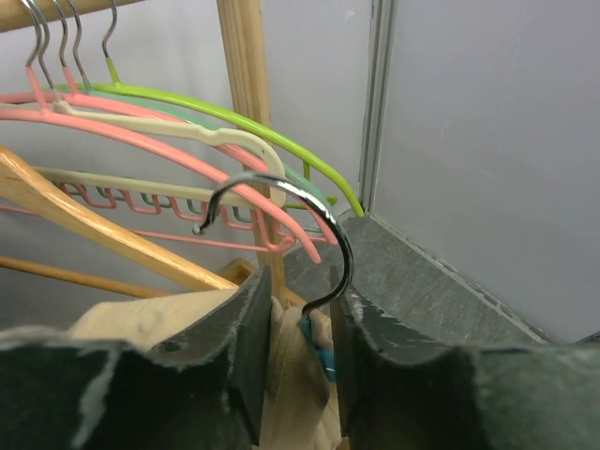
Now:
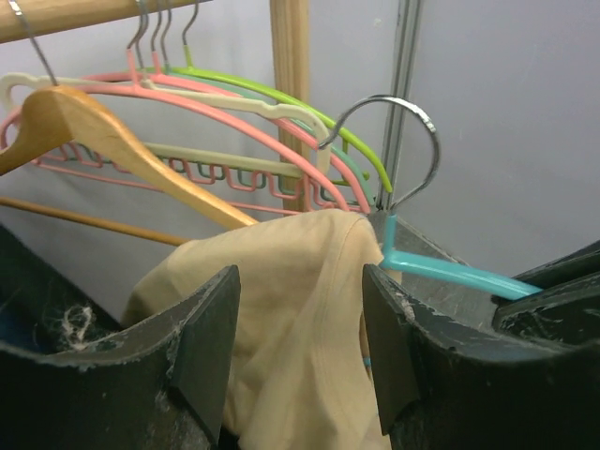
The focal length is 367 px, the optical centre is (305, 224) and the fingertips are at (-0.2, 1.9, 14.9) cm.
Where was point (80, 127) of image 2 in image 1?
out of view
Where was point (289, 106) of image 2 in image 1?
[231, 131]
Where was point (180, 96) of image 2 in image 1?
[100, 121]
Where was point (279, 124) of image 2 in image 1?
[225, 150]
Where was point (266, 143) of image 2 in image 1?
[208, 175]
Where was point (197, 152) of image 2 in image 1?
[133, 182]
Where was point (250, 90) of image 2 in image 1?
[190, 109]
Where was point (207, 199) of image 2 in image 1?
[137, 244]
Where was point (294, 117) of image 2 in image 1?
[239, 144]
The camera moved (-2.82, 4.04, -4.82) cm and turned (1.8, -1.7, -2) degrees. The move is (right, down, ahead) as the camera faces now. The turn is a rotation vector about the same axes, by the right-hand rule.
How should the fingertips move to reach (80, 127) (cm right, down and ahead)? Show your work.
Match in image 1: out of view, so can't triangulate
Depth ≈ 29.0 cm
Right of the camera ≈ -18.1 cm
Down from the camera ≈ -7.7 cm
From the fingertips = (right, down, depth) - fingertips = (-18.1, -7.7, 29.0) - (-0.2, 1.9, 14.9) = (-17.9, -9.6, 14.1) cm
Between the fingers? no
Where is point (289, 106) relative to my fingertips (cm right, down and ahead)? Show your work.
Match in image 1: (231, 131)
Lens distortion: small
Without the rotation = (231, 131) rotated by (-1.8, 1.7, 2) degrees = (246, 141)
Parallax in x = 246 - 289 = -43 px
Pixels from centre = 246 - 305 = -59 px
Depth = (focal length * move right - pixels from centre * move ahead) / parallax = (367 * (-2.82) - (-59) * (-4.82)) / (-43) = (-1034.94 - 284.38) / (-43) = -1319.32 / (-43) = 30.7 cm
Right of the camera = (x - centre x) * depth / focal length = (289 - 305) * 30.7 / 367 = -1.3 cm
Down from the camera = (y - centre y) * depth / focal length = (106 - 224) * 30.7 / 367 = -9.9 cm
From the fingertips = (right, down, depth) - fingertips = (-1.3, -9.9, 30.7) - (-0.2, 1.9, 14.9) = (-1.1, -11.8, 15.8) cm
Between the fingers? no
